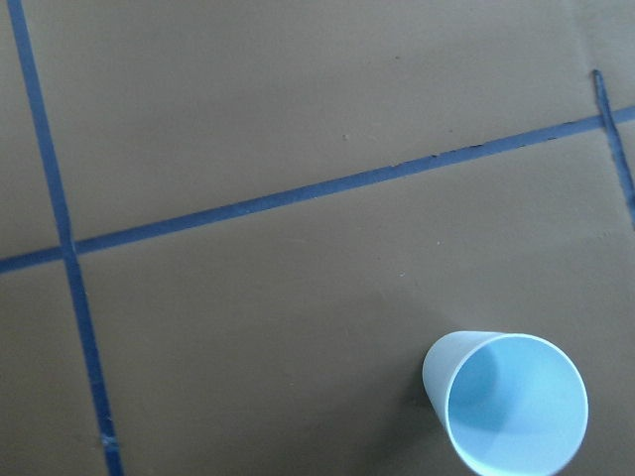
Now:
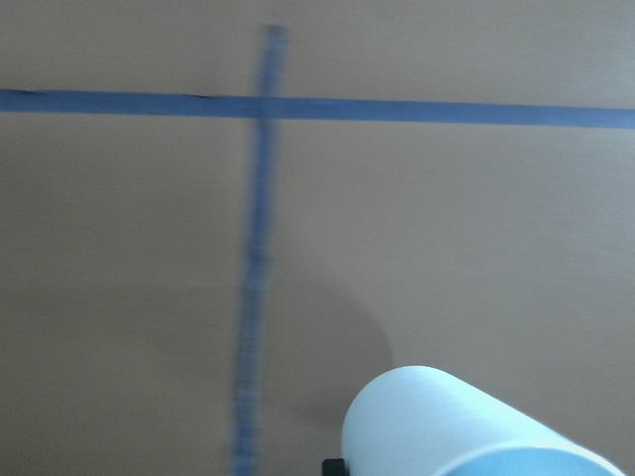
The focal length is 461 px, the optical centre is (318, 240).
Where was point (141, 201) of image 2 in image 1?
[470, 218]
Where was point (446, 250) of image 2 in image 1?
out of view
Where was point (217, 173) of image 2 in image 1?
[510, 189]
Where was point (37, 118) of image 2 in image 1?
[398, 184]
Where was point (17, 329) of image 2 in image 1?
[419, 313]
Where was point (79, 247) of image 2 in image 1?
[442, 255]
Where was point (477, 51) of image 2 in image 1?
out of view
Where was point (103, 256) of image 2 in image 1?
[457, 257]
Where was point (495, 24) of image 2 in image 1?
out of view
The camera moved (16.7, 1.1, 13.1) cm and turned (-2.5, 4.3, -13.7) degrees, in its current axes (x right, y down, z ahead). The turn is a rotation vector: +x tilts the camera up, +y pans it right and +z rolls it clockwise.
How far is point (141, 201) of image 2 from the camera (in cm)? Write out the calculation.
Match in image 1: (470, 218)
Lens distortion: small
Corrected for the turn = (470, 218) rotated by (2.5, -4.3, 13.7) degrees = (436, 231)
Shift in x = 436 - 141 = 295 px
Pixels from centre = 436 - 318 = 118 px
Depth = (focal length · move right - pixels from centre · move ahead) / shift = (461 · 16.7 - 118 · 13.1) / 295 = (7698.7 - 1545.8) / 295 = 6152.9 / 295 = 20.9 cm
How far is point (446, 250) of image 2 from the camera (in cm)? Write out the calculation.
Match in image 1: out of view, so can't triangulate
Estimated depth ≈ 22.7 cm
